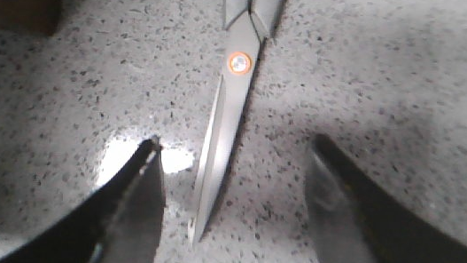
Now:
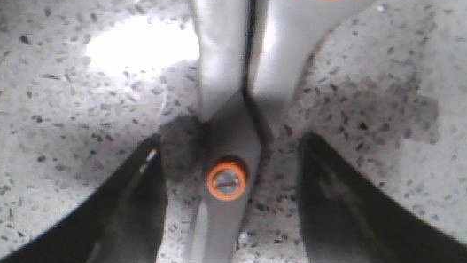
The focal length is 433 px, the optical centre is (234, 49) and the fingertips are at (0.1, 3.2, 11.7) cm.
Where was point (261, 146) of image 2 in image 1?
[259, 43]
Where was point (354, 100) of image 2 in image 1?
[313, 23]
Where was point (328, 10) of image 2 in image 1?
out of view
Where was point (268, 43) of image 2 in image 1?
out of view
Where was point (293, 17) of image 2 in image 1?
out of view
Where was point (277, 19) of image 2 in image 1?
out of view
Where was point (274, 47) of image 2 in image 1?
out of view
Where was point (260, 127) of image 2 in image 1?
[258, 31]
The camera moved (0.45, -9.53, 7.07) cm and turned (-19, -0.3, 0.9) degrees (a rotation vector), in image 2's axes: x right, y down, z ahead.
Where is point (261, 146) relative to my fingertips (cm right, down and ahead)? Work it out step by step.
Match in image 1: (259, 43)
Lens distortion: small
With the camera's turn undone = (259, 43) rotated by (19, 0.3, -0.9) degrees = (262, -107)
Parallax in y = -107 − 146 = -253 px
Pixels from centre = -107 − 49 = -156 px
Depth = (focal length × move down − pixels from centre × move ahead) / parallax = (433 × (-9.53) − (-156) × 7.07) / (-253) = (-4126.49 − (-1102.92)) / (-253) = -3023.57 / (-253) = 12.0 cm
Right of the camera = (x − centre x) × depth / focal length = (261 − 234) × 12.0 / 433 = 0.7 cm
Down from the camera = (y − centre y) × depth / focal length = (146 − 49) × 12.0 / 433 = 2.7 cm
Offset = (right, down, depth) − fingertips = (0.7, 2.7, 12.0) − (0.1, 3.2, 11.7) = (0.6, -0.5, 0.3) cm
Would closing now pinch that exact spot? yes
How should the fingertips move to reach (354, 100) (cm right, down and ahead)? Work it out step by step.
Match in image 1: (313, 23)
Lens distortion: small
With the camera's turn undone = (313, 23) rotated by (19, 0.3, -0.9) degrees = (320, -131)
Parallax in y = -131 − 100 = -231 px
Pixels from centre = -131 − 49 = -180 px
Depth = (focal length × move down − pixels from centre × move ahead) / parallax = (433 × (-9.53) − (-180) × 7.07) / (-231) = (-4126.49 − (-1272.6)) / (-231) = -2853.89 / (-231) = 12.4 cm
Right of the camera = (x − centre x) × depth / focal length = (354 − 234) × 12.4 / 433 = 3.4 cm
Down from the camera = (y − centre y) × depth / focal length = (100 − 49) × 12.4 / 433 = 1.5 cm
Offset = (right, down, depth) − fingertips = (3.4, 1.5, 12.4) − (0.1, 3.2, 11.7) = (3.3, -1.7, 0.7) cm
Would closing now pinch that exact spot? maybe
